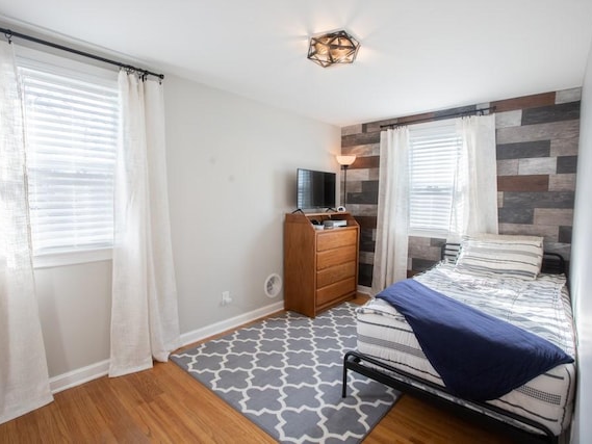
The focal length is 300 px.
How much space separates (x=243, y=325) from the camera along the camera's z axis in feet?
10.7

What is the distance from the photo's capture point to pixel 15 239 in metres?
1.84

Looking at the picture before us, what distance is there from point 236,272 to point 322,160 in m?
2.06

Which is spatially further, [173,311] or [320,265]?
[320,265]

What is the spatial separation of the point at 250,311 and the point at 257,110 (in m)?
2.31

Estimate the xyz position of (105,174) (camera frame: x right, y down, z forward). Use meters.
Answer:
(-1.51, -0.38, 2.31)

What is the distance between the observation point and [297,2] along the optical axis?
5.44 ft

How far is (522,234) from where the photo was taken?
3210mm

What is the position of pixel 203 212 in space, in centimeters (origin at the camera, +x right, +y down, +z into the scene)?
(-93, -9, 294)

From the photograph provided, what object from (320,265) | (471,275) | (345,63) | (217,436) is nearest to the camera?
(217,436)

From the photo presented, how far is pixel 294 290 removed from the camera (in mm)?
3630

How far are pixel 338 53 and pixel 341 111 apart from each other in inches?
66.1

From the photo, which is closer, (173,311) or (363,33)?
(363,33)

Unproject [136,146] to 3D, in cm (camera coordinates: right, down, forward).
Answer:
(-127, -60, 233)

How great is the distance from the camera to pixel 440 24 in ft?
6.13

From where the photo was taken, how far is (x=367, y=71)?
8.40ft

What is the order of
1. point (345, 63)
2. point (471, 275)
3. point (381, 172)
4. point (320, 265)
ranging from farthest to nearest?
1. point (381, 172)
2. point (320, 265)
3. point (471, 275)
4. point (345, 63)

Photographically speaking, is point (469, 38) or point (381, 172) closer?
point (469, 38)

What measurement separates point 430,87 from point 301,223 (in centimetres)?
192

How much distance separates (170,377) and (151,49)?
99.3 inches

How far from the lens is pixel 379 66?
246cm

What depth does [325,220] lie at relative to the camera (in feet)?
13.0

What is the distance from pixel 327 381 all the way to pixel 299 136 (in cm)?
286
